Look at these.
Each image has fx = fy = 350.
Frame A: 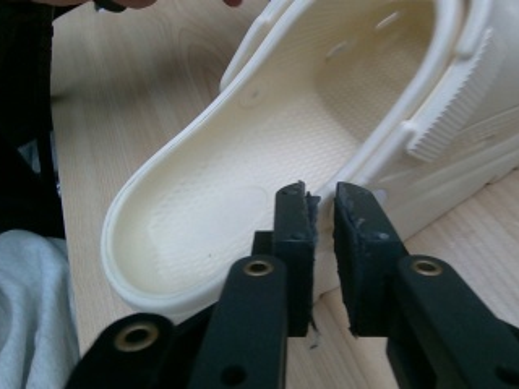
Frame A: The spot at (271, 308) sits 6.0 cm from the camera.
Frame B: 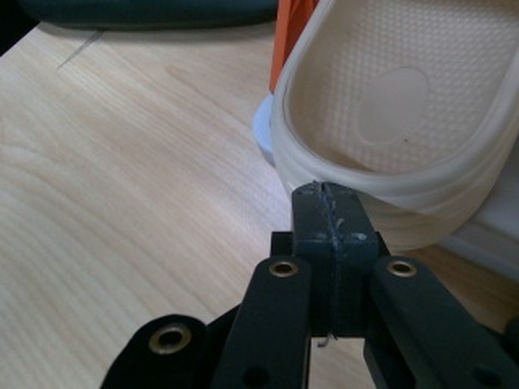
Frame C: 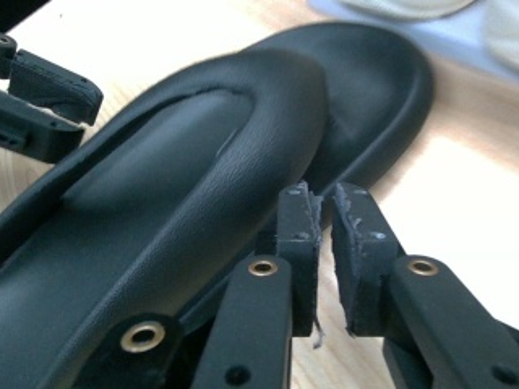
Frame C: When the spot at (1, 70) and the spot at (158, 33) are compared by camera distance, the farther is the spot at (158, 33).
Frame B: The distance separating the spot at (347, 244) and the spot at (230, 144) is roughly 13.4 cm.
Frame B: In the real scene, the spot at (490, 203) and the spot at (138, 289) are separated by 16.3 cm, point to point.
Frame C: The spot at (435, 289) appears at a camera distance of 6.2 cm.
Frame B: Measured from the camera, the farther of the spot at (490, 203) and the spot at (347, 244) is the spot at (490, 203).
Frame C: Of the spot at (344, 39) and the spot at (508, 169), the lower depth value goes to the spot at (508, 169).
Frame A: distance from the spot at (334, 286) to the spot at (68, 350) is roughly 14.6 cm
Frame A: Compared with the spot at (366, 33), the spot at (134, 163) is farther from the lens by 7.7 cm.
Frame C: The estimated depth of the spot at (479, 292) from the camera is 11.2 cm.
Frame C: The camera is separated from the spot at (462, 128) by 14.2 cm.
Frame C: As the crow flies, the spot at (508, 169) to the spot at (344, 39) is 9.6 cm.
